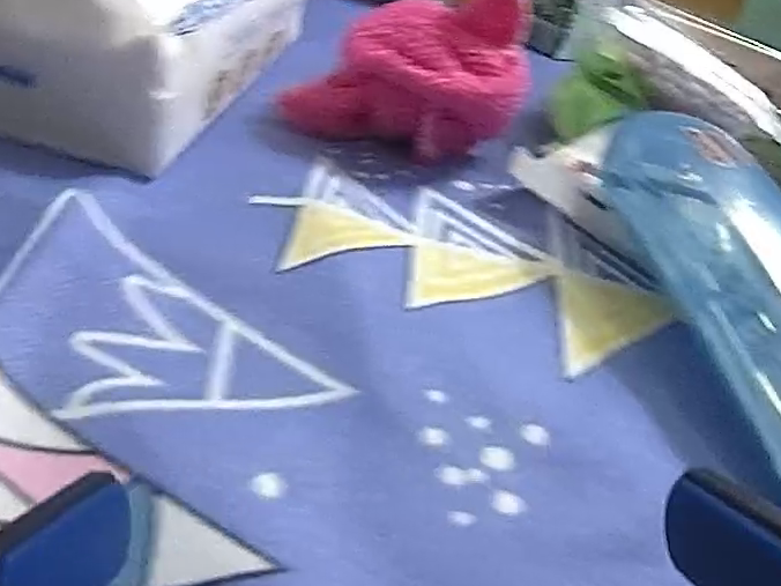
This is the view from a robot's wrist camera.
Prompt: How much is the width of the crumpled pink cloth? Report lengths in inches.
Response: About 2.4 inches.

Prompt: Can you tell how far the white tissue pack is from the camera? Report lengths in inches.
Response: About 9.2 inches.

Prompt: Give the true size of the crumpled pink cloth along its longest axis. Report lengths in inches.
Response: About 3.6 inches.

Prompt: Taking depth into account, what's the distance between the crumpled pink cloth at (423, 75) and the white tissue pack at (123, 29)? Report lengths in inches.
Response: About 4.0 inches.

